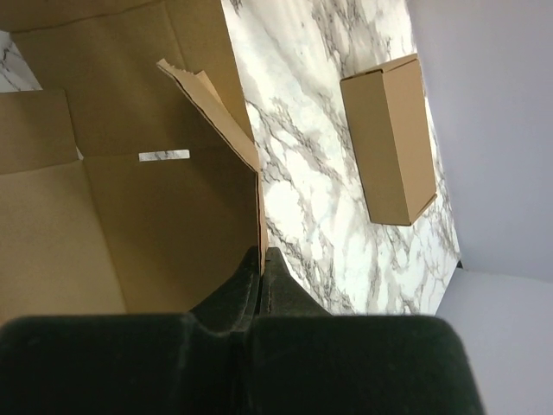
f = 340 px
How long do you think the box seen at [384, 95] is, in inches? Probably 7.1 in.
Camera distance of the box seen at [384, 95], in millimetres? Depth: 348 mm.
